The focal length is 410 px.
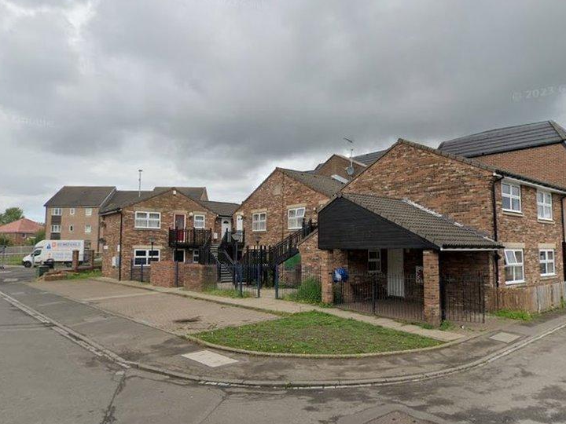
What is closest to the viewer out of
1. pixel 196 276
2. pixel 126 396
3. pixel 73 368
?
pixel 126 396

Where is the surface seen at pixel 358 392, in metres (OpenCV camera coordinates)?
(1.19, 2.84, 6.53)

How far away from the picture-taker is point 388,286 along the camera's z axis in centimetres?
1624

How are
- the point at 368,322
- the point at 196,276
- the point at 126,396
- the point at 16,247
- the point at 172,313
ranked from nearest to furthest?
the point at 126,396 < the point at 368,322 < the point at 172,313 < the point at 196,276 < the point at 16,247

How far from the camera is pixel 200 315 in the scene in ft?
44.1

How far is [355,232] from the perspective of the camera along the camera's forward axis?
43.9ft

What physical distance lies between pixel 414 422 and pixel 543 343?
6735 millimetres

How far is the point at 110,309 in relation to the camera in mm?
14891

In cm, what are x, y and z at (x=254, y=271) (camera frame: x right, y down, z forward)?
(-152, 313, 2179)

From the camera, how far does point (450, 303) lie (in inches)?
547

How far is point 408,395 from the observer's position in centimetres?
642

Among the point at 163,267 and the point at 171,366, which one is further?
the point at 163,267

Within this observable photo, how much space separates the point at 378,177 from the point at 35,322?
1383 centimetres

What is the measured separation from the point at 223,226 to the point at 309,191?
1167 cm

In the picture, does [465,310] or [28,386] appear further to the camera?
[465,310]

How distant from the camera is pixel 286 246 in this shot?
23666mm

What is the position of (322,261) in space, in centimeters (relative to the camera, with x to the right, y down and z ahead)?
(141, 176, 1482)

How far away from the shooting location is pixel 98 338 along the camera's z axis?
10405mm

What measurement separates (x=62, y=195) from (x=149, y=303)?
5780cm

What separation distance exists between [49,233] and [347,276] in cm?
6239

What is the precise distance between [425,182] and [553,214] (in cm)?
688

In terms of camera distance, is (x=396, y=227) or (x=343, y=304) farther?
(x=343, y=304)

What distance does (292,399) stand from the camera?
6.23 meters
